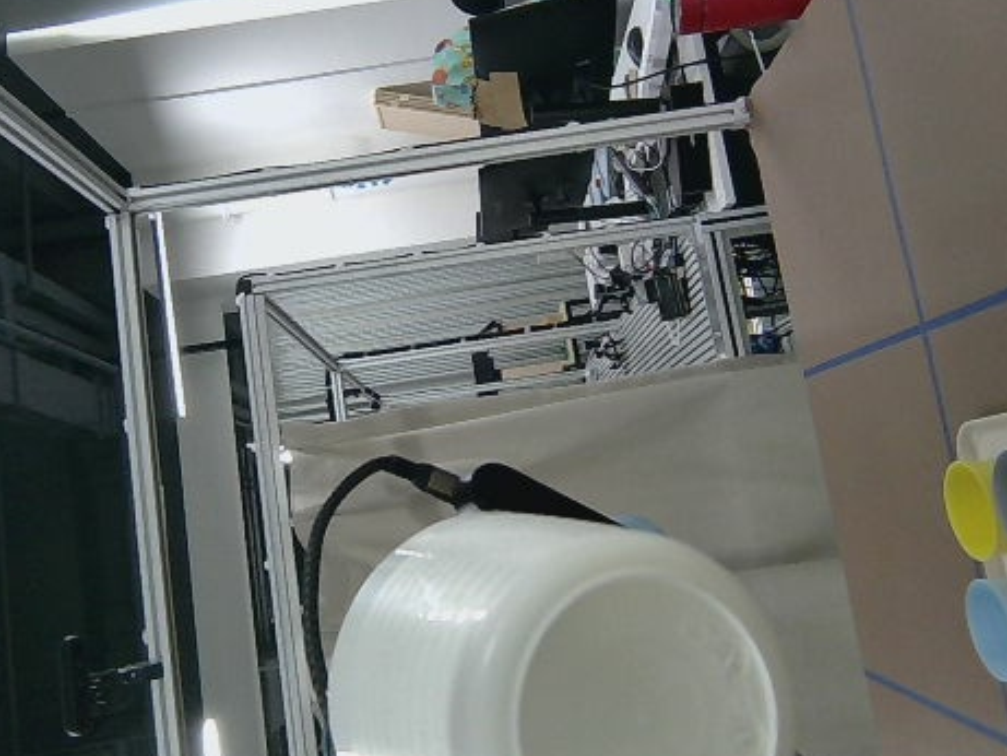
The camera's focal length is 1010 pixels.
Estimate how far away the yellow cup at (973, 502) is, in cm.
74.0
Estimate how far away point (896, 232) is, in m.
1.027
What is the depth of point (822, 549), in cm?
189.8
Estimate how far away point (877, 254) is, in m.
1.085
